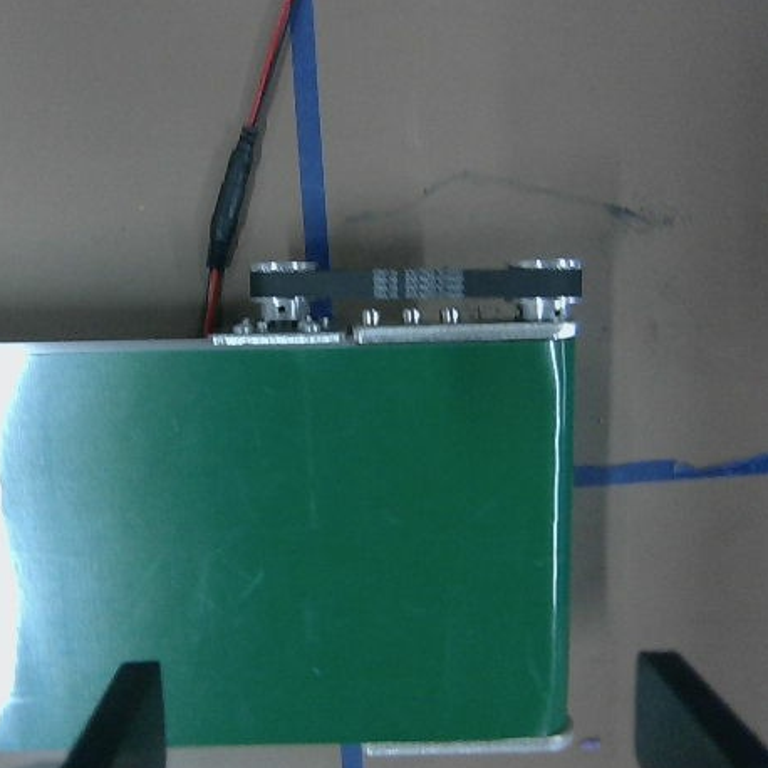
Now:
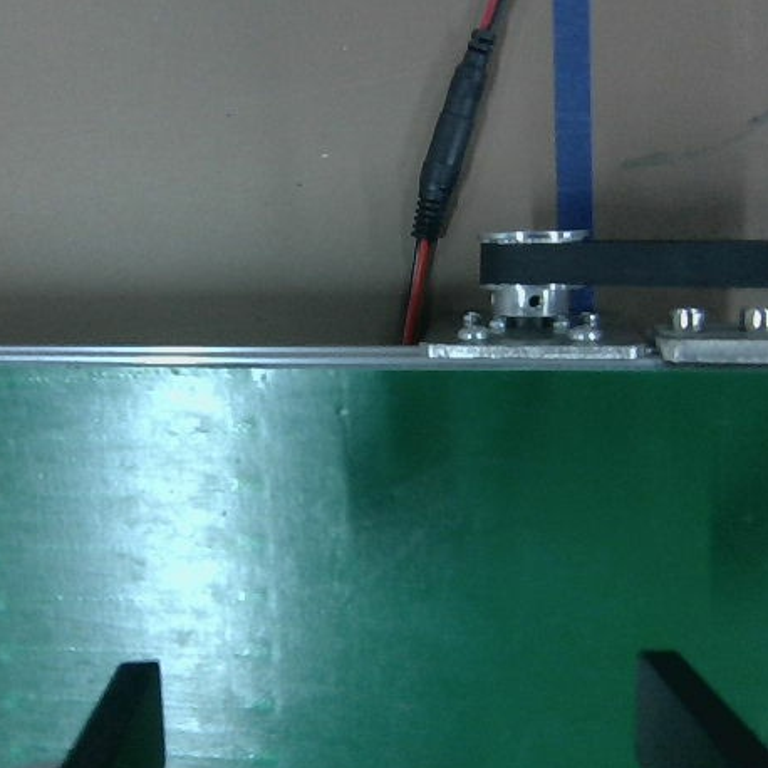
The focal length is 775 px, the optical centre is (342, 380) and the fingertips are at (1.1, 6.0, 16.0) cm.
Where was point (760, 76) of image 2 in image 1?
[427, 164]
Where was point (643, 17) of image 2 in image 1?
[353, 123]
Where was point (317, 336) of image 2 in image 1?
[138, 337]
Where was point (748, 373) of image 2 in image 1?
[401, 347]
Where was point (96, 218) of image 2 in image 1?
out of view
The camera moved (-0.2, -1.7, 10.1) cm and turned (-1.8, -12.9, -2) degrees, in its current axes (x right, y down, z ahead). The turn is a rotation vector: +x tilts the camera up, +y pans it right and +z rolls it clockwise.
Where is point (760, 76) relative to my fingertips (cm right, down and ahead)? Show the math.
Match in image 1: (427, 164)
Lens distortion: small
Corrected for the turn = (427, 164) rotated by (1.8, 12.9, 2) degrees = (622, 131)
Parallax in x = 622 - 760 = -138 px
Pixels from centre = 622 - 342 = 280 px
Depth = (focal length · move right - pixels from centre · move ahead) / parallax = (775 · (-0.2) - 280 · 10.1) / (-138) = (-155 - 2828) / (-138) = -2983 / (-138) = 21.6 cm
Right of the camera = (x - centre x) · depth / focal length = (760 - 342) · 21.6 / 775 = 11.7 cm
Down from the camera = (y - centre y) · depth / focal length = (76 - 380) · 21.6 / 775 = -8.5 cm
From the fingertips = (right, down, depth) - fingertips = (11.7, -8.5, 21.6) - (1.1, 6.0, 16.0) = (10.6, -14.5, 5.6) cm
Between the fingers? no
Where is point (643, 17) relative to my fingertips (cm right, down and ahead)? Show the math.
Match in image 1: (353, 123)
Lens distortion: small
Corrected for the turn = (353, 123) rotated by (1.8, 12.9, 2) degrees = (542, 91)
Parallax in x = 542 - 643 = -101 px
Pixels from centre = 542 - 342 = 200 px
Depth = (focal length · move right - pixels from centre · move ahead) / parallax = (775 · (-0.2) - 200 · 10.1) / (-101) = (-155 - 2020) / (-101) = -2175 / (-101) = 21.5 cm
Right of the camera = (x - centre x) · depth / focal length = (643 - 342) · 21.5 / 775 = 8.4 cm
Down from the camera = (y - centre y) · depth / focal length = (17 - 380) · 21.5 / 775 = -10.1 cm
From the fingertips = (right, down, depth) - fingertips = (8.4, -10.1, 21.5) - (1.1, 6.0, 16.0) = (7.3, -16.1, 5.5) cm
Between the fingers? no
